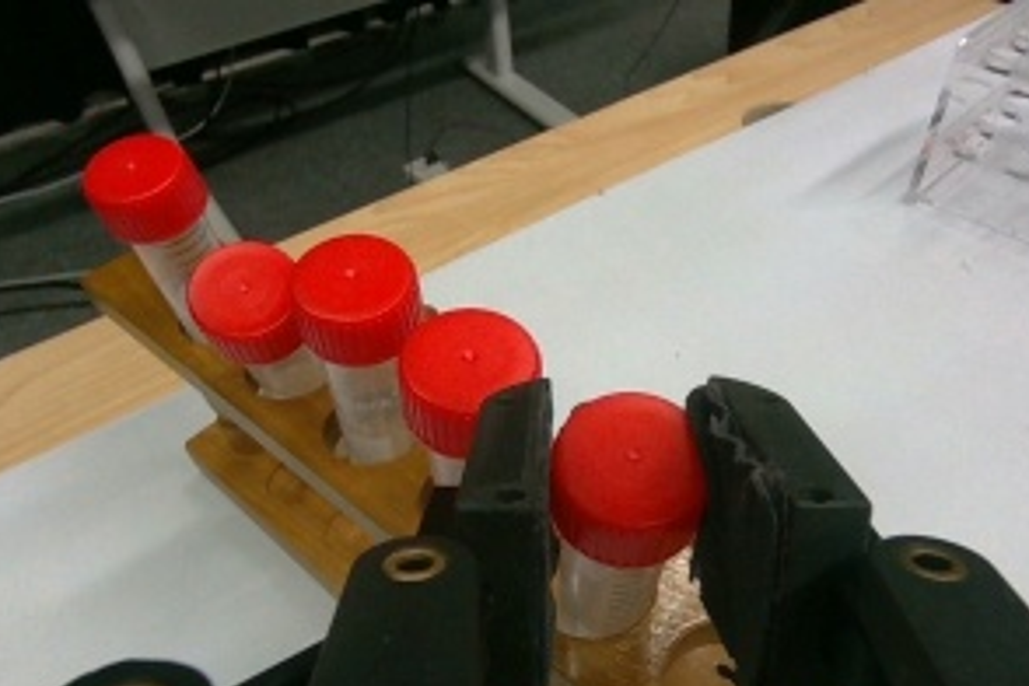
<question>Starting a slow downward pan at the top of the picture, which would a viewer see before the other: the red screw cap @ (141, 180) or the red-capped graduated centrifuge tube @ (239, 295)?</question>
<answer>the red screw cap</answer>
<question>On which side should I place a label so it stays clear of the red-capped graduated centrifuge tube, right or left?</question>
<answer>right</answer>
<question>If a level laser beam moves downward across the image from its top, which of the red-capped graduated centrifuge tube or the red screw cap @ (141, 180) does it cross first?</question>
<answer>the red screw cap</answer>
